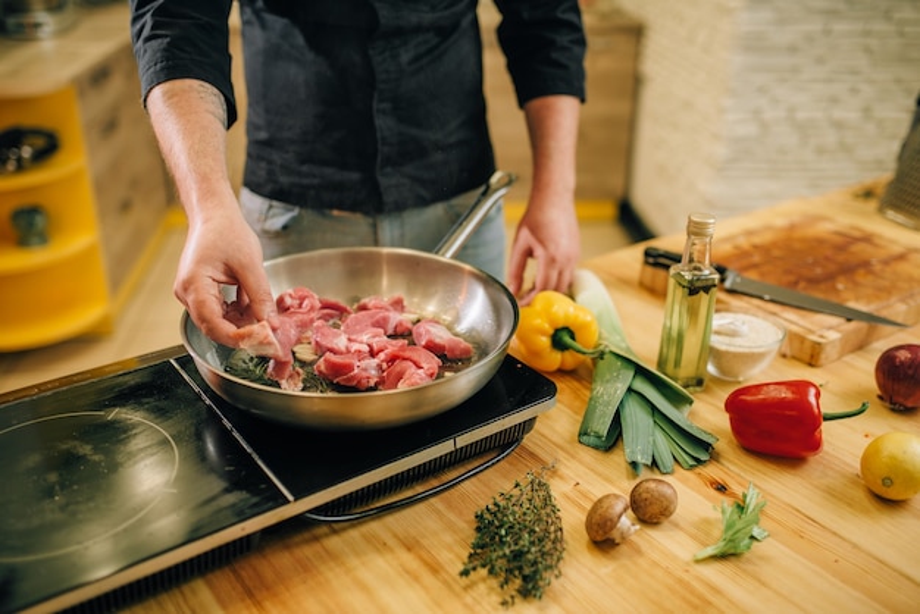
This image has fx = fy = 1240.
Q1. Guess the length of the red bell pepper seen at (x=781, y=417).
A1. 11.9 centimetres

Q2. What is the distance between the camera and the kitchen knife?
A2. 134.5 centimetres

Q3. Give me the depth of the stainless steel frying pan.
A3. 124.7 centimetres

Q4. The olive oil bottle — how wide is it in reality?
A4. 4.5 centimetres

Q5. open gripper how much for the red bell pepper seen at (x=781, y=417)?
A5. 6.4 centimetres

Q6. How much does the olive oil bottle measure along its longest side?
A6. 16.1 centimetres

